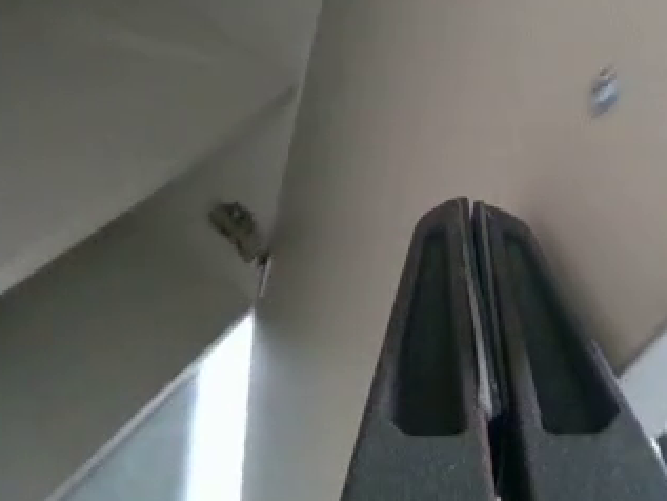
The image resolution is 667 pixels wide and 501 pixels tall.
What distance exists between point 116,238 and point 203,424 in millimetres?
219

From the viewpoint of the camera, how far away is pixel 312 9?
483mm

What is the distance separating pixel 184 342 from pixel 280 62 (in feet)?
0.923

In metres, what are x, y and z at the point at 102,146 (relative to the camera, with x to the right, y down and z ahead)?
(-0.138, -0.063, 0.436)

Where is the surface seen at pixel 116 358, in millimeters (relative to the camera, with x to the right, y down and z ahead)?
(-189, 97, 635)

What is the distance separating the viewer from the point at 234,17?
0.527 metres

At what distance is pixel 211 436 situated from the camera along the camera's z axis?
76.2cm

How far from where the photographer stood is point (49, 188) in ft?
1.317

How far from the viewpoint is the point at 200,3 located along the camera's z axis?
1.761ft

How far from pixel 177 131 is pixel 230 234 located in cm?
21.7

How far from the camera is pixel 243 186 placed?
24.50 inches

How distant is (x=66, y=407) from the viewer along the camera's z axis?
0.595 m

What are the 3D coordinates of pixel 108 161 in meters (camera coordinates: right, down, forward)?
(-0.131, -0.053, 0.427)

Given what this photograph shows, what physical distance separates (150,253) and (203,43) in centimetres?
26.0

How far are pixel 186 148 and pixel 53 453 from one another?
28.6 cm

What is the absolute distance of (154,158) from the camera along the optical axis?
436 mm

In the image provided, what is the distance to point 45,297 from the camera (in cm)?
65.9
